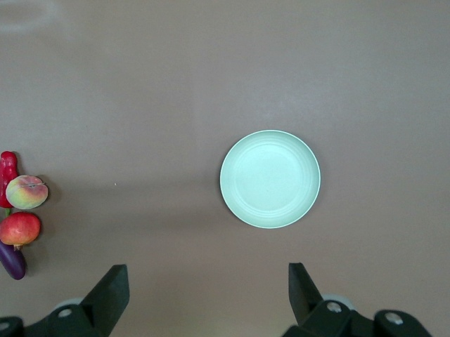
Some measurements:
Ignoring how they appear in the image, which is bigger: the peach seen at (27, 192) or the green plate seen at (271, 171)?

the green plate

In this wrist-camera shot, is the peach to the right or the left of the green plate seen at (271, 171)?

left

